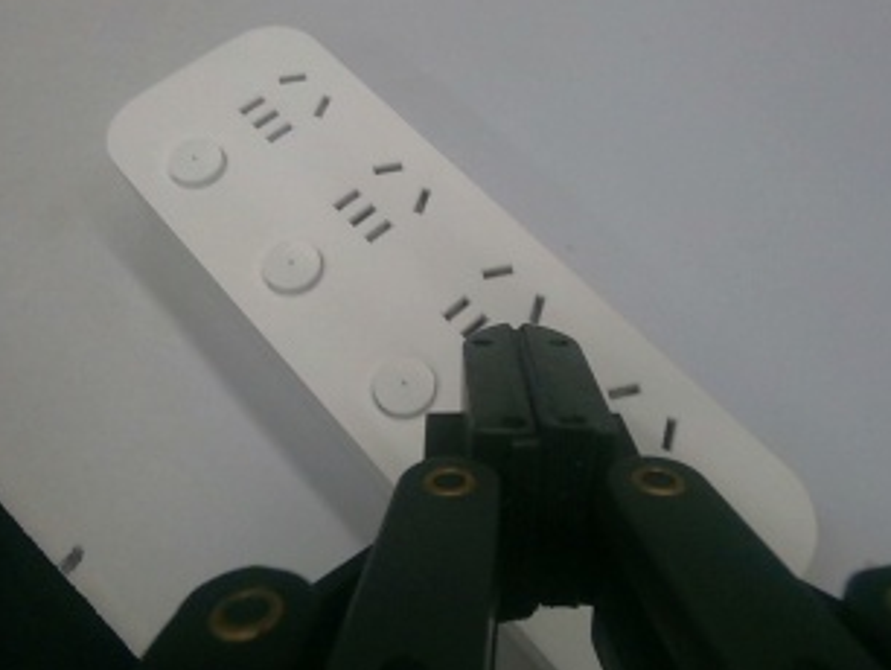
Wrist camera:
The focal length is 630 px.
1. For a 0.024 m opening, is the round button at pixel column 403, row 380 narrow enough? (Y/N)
Y
